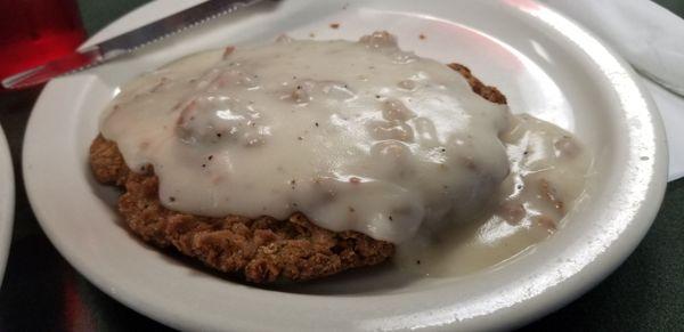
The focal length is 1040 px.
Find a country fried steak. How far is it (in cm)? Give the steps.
Position in the image: (244, 234)
Opposite edges: (121, 213), (391, 244)
Size in the image = √((391 − 121)² + (244 − 213)²) = 272 px
Physical size ≈ 11.0 cm
Depth = focal length × physical size / size in the image = 1040 × 11.0 / 272 = 42.1 cm
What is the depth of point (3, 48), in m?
0.563
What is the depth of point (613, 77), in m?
0.497
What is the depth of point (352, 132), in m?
0.438
